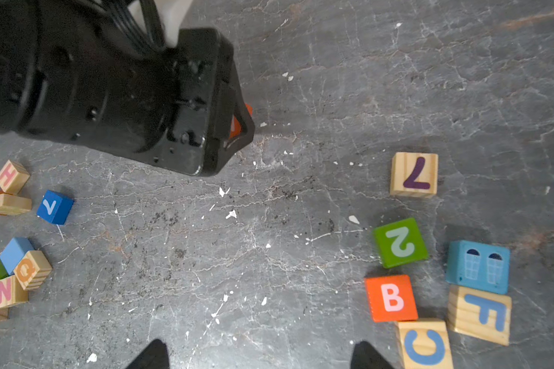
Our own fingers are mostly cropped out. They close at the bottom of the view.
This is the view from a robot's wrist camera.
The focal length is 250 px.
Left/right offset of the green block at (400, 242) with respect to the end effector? 10.2 cm right
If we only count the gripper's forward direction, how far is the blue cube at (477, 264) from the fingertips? 7.6 cm
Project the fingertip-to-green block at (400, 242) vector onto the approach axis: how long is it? 9.7 cm
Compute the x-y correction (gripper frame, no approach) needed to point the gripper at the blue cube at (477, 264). 14.5 cm right, 2.1 cm down
